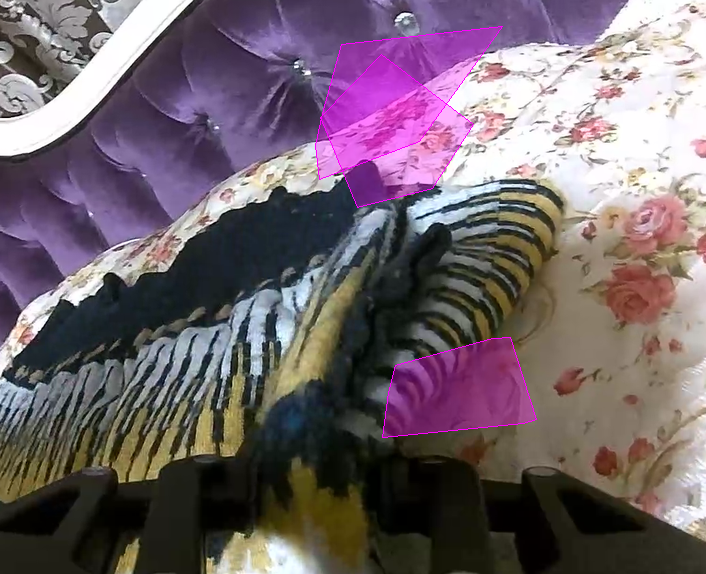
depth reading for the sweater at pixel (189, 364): 19.4 cm
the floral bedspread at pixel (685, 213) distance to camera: 14.1 cm
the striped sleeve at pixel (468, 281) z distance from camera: 13.9 cm
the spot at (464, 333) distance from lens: 12.7 cm
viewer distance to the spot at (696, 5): 21.8 cm
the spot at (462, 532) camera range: 6.7 cm
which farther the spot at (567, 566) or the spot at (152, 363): the spot at (152, 363)
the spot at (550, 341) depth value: 14.1 cm
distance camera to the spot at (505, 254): 15.4 cm
